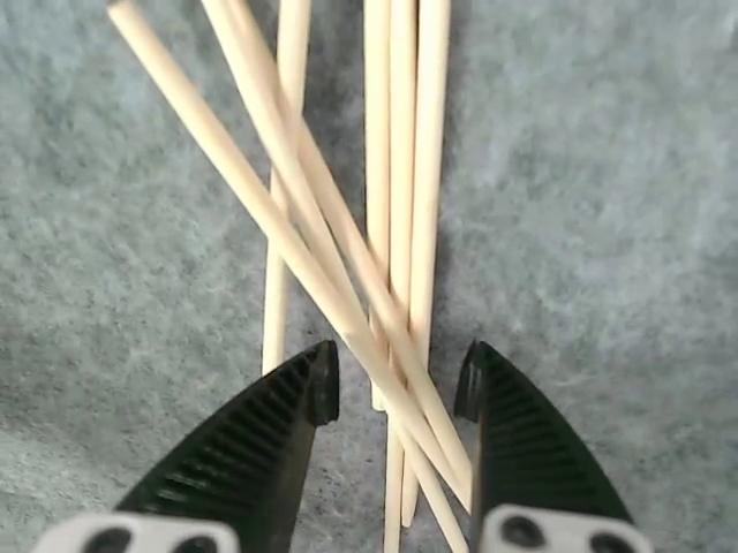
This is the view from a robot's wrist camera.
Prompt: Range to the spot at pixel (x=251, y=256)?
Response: Roughly 0.151 metres

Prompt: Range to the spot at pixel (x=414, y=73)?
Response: Roughly 0.110 metres

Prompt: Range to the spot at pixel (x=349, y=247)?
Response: Roughly 0.126 metres

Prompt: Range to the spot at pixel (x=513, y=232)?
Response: Roughly 0.126 metres

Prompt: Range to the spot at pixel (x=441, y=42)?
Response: Roughly 0.104 metres

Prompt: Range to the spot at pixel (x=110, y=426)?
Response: Roughly 0.207 metres

